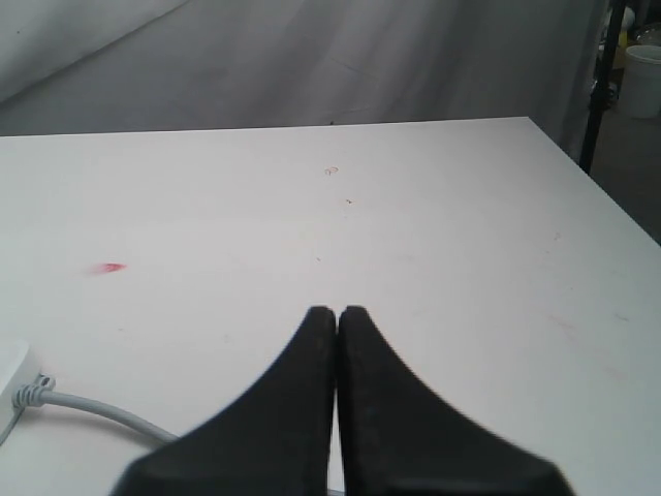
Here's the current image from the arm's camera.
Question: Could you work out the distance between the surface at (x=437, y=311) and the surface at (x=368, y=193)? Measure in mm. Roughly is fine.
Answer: 181

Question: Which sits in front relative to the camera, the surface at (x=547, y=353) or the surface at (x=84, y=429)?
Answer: surface at (x=84, y=429)

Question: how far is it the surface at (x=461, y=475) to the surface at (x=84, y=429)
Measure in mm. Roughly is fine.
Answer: 307

